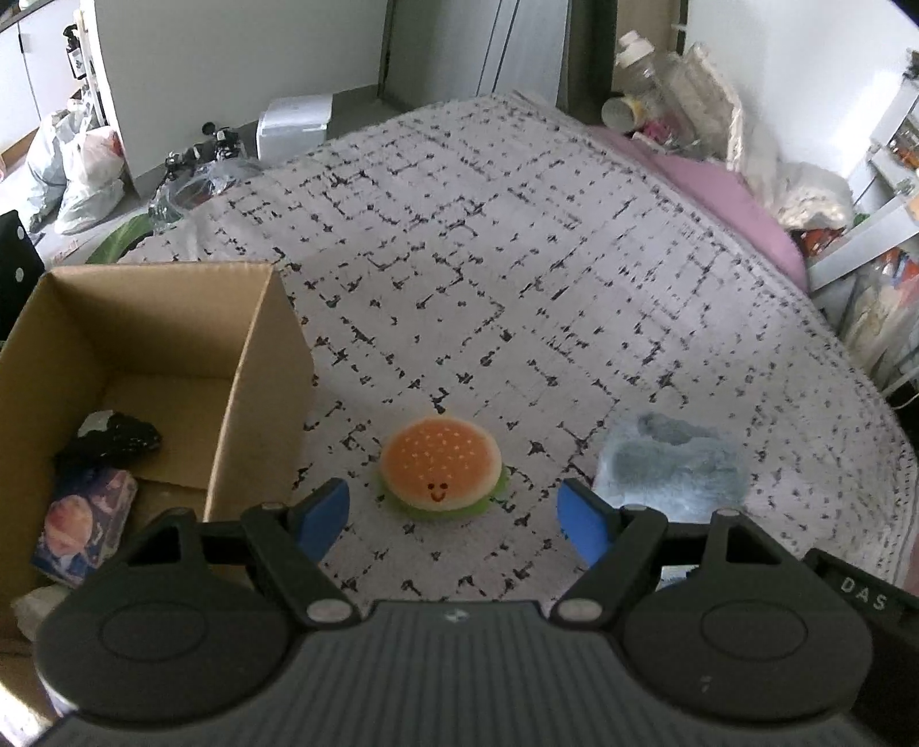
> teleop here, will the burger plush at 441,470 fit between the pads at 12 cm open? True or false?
True
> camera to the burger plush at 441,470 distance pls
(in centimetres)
19.6 cm
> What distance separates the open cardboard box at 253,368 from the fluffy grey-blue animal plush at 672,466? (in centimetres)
17.1 cm
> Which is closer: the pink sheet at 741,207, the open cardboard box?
The open cardboard box
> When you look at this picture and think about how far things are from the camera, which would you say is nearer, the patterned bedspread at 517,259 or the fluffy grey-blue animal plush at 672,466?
The fluffy grey-blue animal plush
